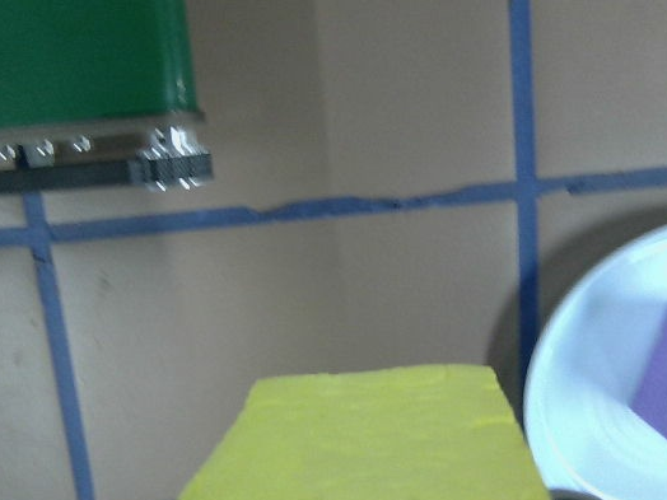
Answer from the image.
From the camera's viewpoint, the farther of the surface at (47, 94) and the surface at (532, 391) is the surface at (532, 391).
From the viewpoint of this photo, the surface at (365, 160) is 31 cm away.
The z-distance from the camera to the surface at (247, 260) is 32 cm.
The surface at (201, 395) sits 34 cm from the camera.
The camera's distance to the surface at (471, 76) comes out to 30 cm.
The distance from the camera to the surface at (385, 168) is 31 cm.
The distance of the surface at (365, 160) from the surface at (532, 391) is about 15 cm.
